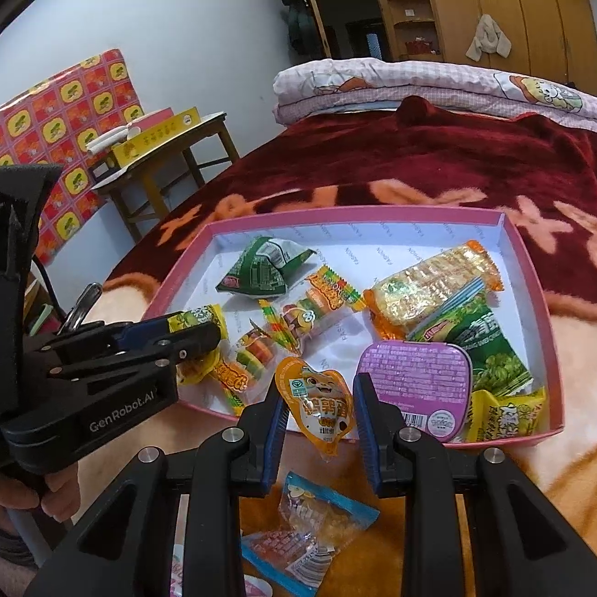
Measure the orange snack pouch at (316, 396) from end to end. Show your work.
Actual span: about 4.0 cm
Opposite edges: (295, 357), (341, 439)
Span in pixels = sqrt((341 - 295)^2 + (439 - 357)^2) = 94 px
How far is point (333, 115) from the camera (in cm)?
66.7
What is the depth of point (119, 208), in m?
1.011
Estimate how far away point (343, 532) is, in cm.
10.8
